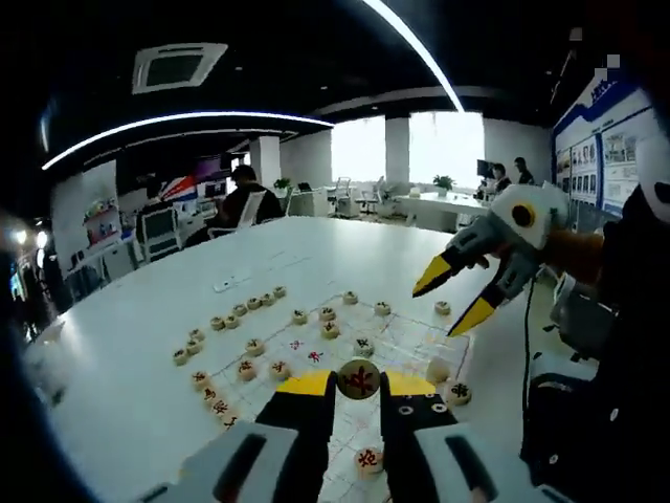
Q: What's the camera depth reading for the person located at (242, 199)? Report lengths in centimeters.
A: about 170.8 centimetres
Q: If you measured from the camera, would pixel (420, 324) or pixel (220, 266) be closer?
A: pixel (420, 324)
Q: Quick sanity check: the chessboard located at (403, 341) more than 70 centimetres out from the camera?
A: no
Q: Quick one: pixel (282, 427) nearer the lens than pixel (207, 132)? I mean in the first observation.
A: yes
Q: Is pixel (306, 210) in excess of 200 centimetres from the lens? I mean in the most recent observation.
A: yes
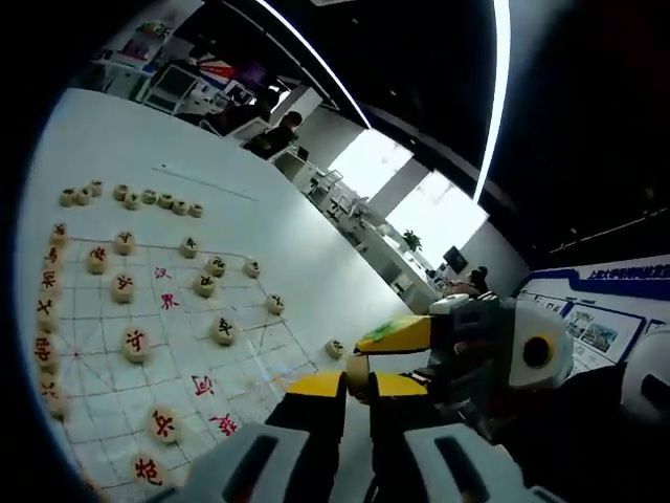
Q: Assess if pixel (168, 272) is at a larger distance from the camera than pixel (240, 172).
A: no
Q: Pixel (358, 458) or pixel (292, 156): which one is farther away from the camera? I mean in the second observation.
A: pixel (292, 156)
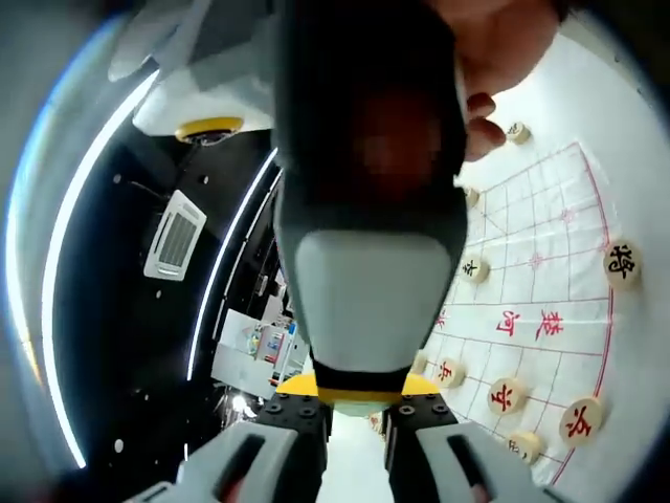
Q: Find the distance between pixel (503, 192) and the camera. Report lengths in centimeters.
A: about 16.7 centimetres
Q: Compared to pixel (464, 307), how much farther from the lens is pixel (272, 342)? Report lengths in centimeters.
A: about 350.4 centimetres
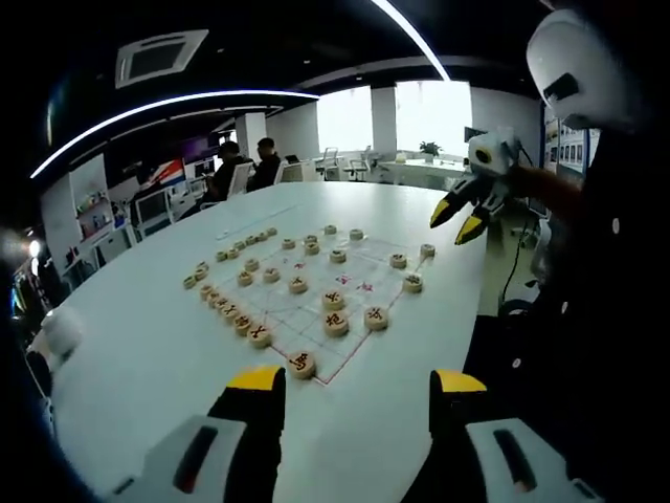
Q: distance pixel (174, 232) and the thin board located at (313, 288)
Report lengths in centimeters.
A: about 75.9 centimetres
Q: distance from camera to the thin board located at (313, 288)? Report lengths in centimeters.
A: about 29.4 centimetres
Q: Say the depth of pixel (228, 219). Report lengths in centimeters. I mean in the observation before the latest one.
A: about 341.2 centimetres
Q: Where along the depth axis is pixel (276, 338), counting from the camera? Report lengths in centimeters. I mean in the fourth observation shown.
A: about 22.1 centimetres
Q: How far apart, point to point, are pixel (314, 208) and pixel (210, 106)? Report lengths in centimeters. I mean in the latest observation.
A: about 526.0 centimetres
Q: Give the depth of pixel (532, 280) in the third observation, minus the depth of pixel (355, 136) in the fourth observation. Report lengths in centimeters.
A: -428.6 centimetres
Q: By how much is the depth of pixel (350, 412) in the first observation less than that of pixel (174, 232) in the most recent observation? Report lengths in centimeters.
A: 46.0 centimetres
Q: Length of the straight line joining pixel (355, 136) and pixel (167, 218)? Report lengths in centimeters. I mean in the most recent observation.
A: about 420.4 centimetres
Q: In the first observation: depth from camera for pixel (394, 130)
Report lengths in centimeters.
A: about 405.5 centimetres
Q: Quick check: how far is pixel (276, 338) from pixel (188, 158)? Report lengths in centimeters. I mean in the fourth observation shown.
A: about 341.5 centimetres
